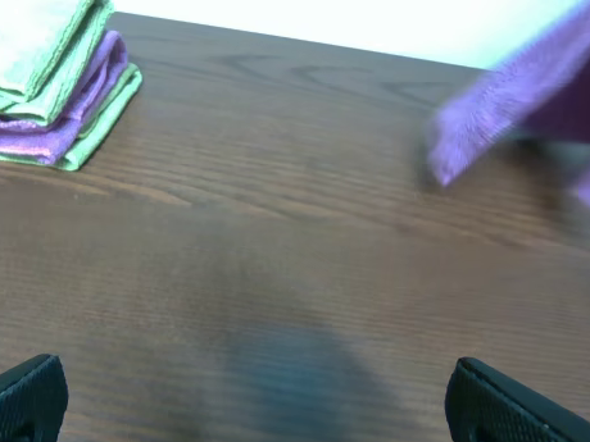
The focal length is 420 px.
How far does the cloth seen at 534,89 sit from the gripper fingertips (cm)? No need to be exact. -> 31
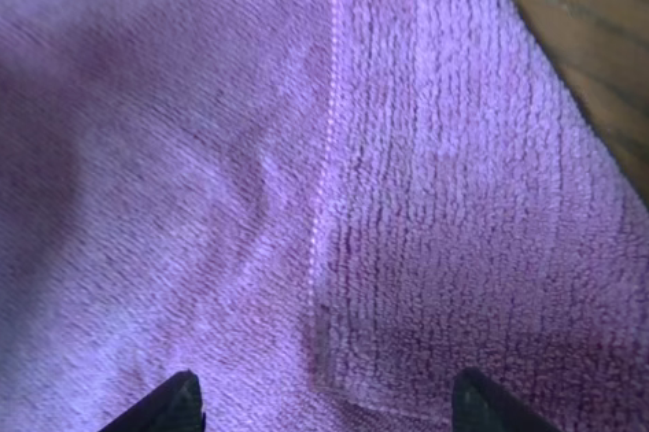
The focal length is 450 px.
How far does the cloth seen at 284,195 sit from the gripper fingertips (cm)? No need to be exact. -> 7
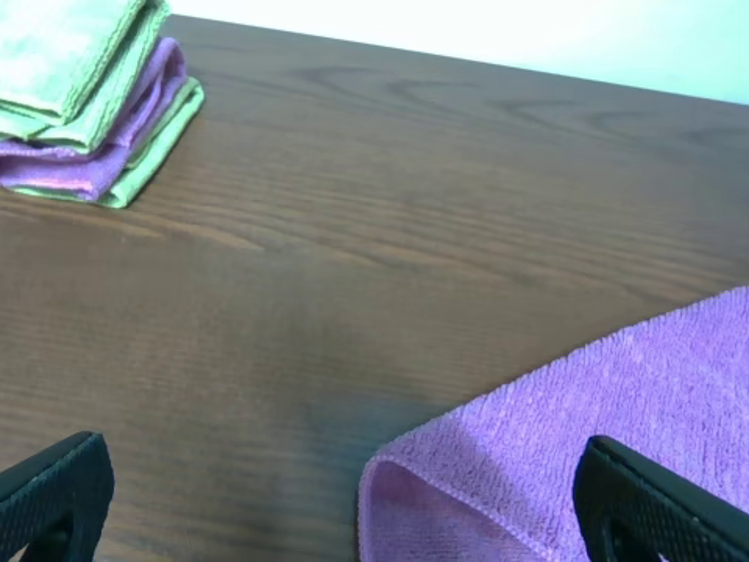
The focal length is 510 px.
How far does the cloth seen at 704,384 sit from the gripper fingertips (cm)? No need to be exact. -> 28
